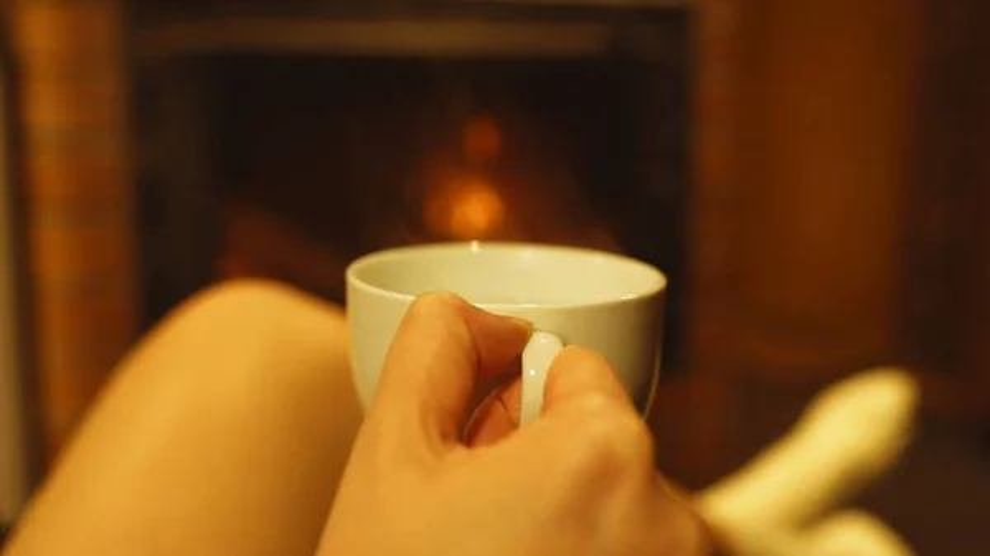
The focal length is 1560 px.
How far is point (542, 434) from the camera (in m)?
0.367
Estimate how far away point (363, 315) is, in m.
0.441
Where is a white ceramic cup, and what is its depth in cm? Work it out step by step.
Location: (515, 291)
Edge pixels: (347, 294), (660, 317)
Size in pixels = √((660 - 347)² + (317 - 294)²) = 314 px
Actual size ≈ 9.5 cm
Distance = focal length × actual size / size in pixels = 1560 × 9.5 / 314 = 47.2 cm
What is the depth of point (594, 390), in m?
0.379
